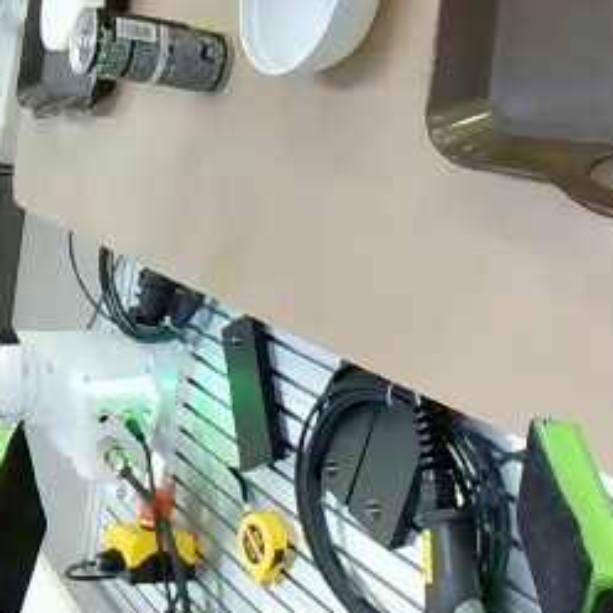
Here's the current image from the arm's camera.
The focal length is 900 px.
From this vantage point, how far off is the can at (137,50)?
=> Approximately 64.3cm.
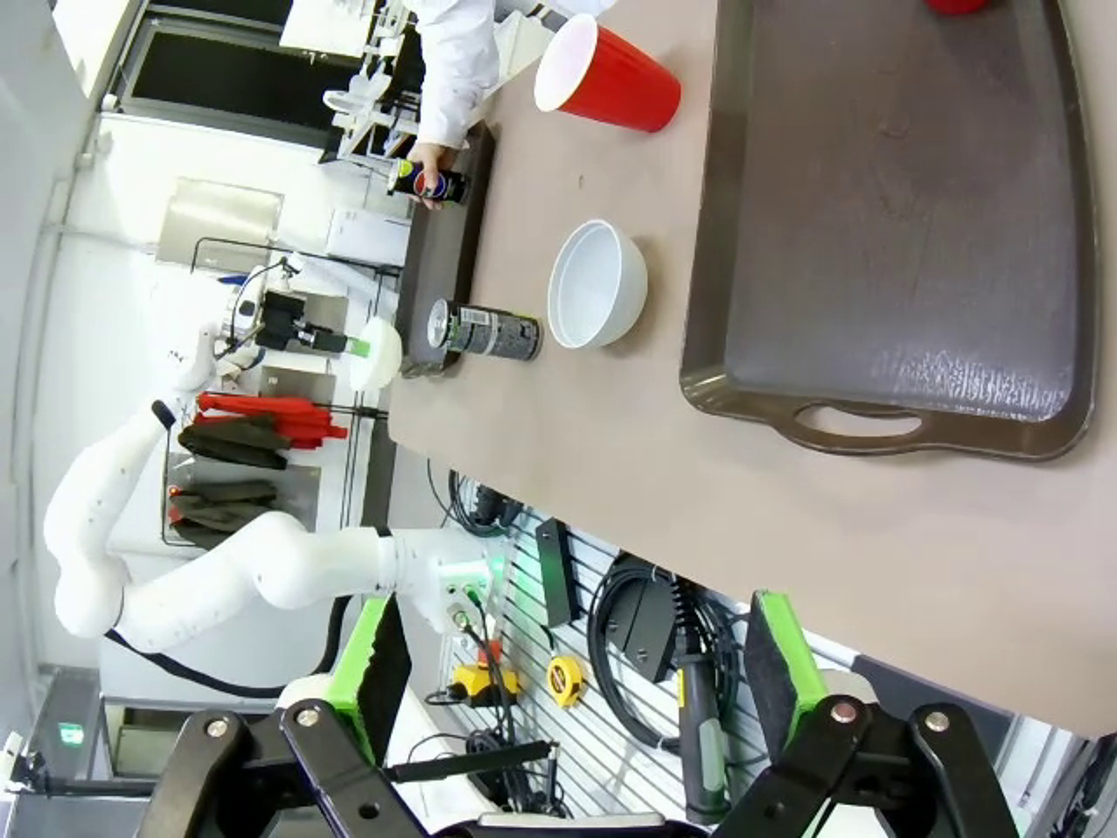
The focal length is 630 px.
From this vantage point, how far off is the red cup at (596,77)?
=> Approximately 45.6cm.
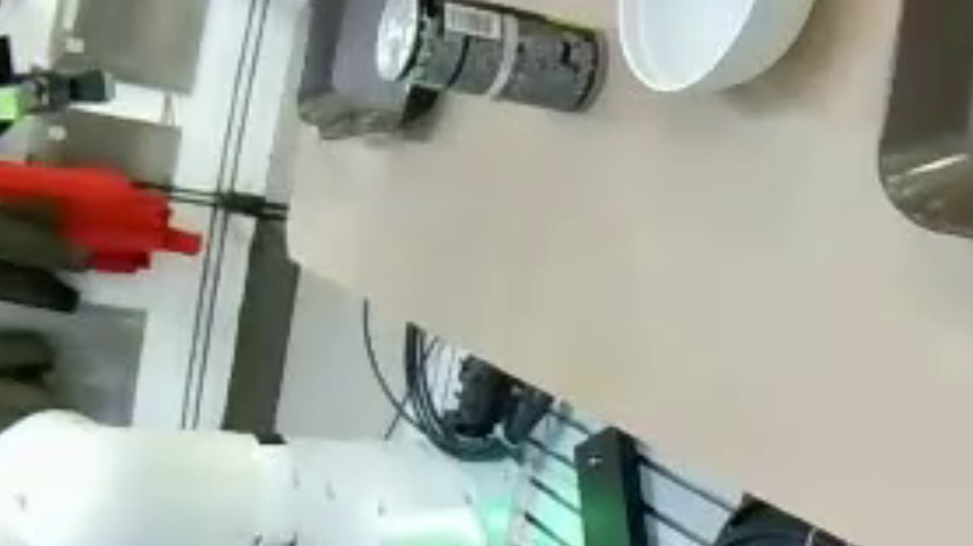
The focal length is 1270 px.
From this vantage point, how far off is the black can at (449,43)?
=> Approximately 64.2cm.
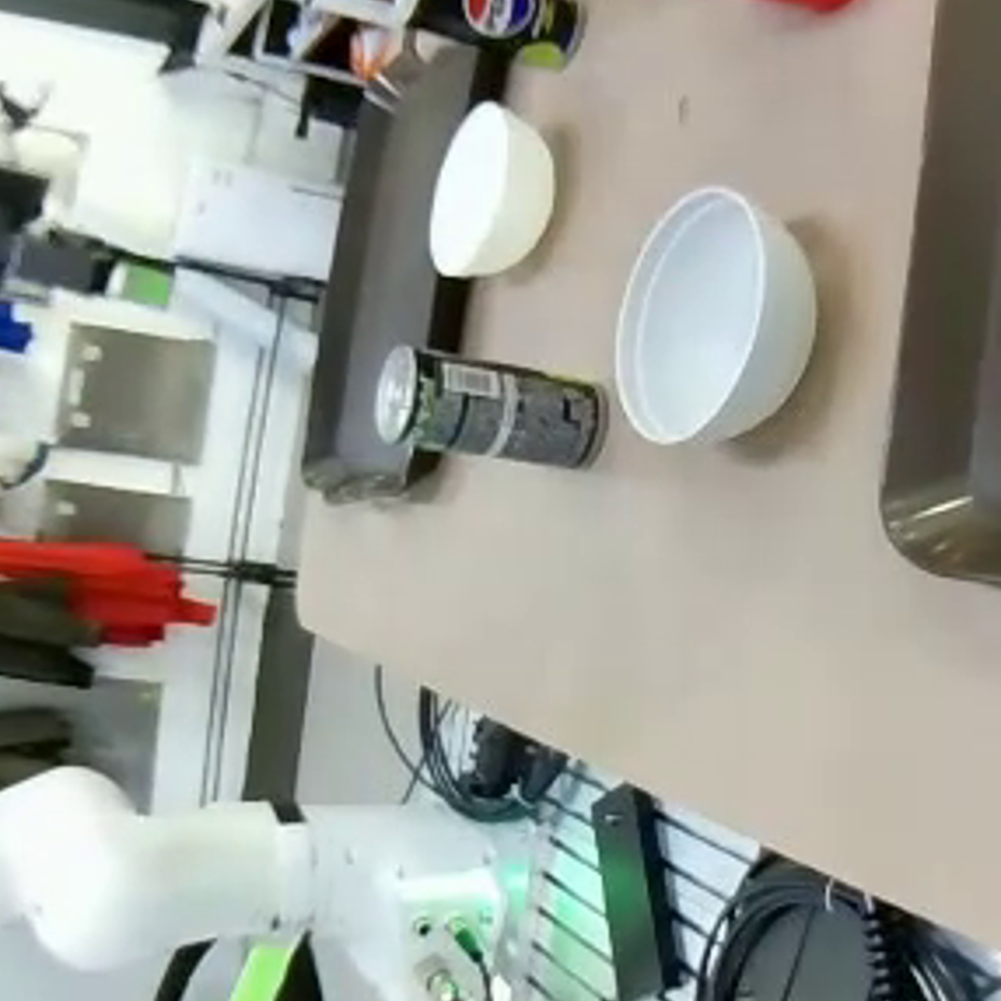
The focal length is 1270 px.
From this vantage point, how far off is the bowl at (491,190)?
=> Approximately 75.8cm.
